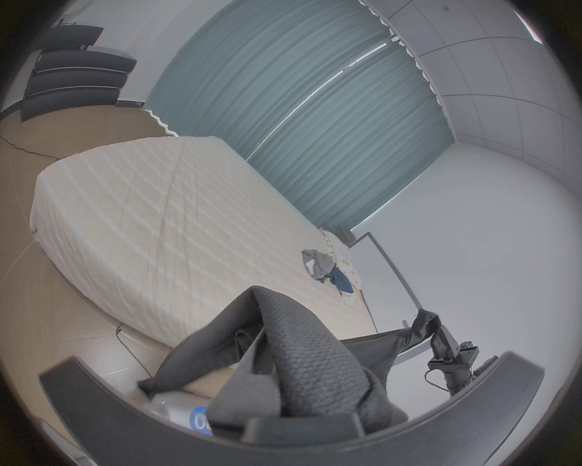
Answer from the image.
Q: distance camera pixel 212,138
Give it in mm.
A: Pixel 212,138 sits about 1151 mm away.
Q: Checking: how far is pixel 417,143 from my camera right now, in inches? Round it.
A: Depth: 61 in.
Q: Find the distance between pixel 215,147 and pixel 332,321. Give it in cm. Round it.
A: Just about 143 cm.
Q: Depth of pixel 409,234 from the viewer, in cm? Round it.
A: Roughly 146 cm from the viewpoint.
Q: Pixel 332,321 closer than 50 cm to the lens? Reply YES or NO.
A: NO
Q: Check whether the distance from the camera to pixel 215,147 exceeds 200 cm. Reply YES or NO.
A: NO
